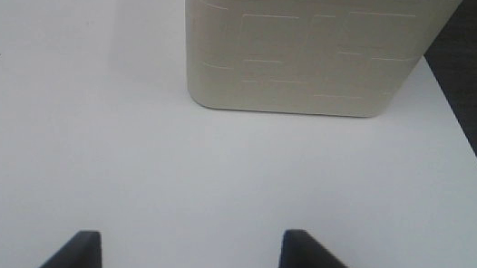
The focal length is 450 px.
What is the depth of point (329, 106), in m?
0.441
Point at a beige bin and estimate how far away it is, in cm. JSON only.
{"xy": [300, 28], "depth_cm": 35.9}
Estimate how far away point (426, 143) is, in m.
0.445
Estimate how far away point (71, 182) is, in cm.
39.7
